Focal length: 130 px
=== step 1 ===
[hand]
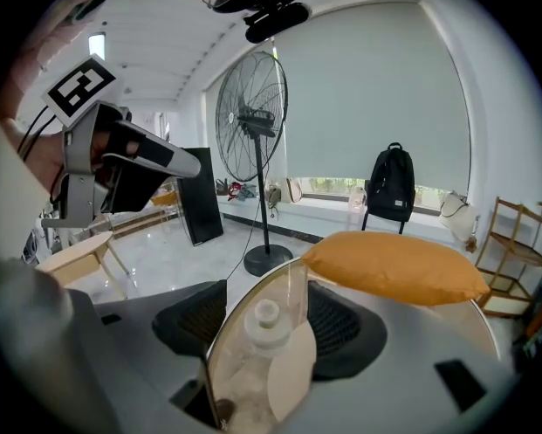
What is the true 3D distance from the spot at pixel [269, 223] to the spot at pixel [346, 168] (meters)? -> about 0.94 metres
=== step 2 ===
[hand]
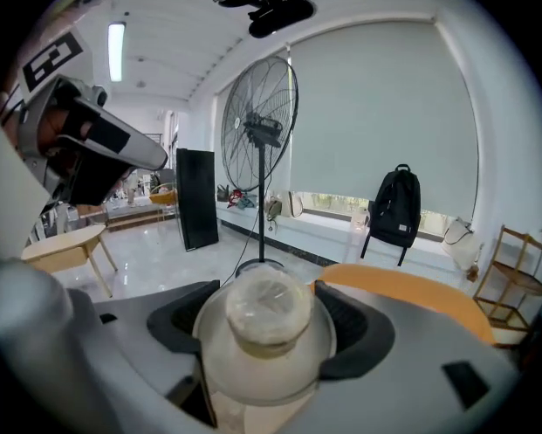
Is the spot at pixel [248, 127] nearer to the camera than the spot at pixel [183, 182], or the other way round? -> the spot at pixel [248, 127]
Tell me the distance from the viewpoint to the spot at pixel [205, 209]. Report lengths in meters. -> about 1.26 metres
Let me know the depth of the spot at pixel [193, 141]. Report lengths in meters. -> about 2.37 metres
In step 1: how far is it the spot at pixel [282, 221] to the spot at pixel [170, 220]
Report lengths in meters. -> about 2.26 metres
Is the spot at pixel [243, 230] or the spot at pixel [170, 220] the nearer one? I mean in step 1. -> the spot at pixel [243, 230]
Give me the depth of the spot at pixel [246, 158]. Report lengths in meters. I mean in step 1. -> about 0.85 metres
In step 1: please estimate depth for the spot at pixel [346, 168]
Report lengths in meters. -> about 0.98 metres
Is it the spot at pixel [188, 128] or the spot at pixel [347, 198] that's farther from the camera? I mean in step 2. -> the spot at pixel [188, 128]
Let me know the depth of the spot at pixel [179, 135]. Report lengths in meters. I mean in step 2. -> about 2.97 metres
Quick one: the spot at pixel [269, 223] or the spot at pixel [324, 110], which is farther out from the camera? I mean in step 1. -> the spot at pixel [269, 223]
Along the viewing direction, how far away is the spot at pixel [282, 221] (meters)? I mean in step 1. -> about 1.35 metres
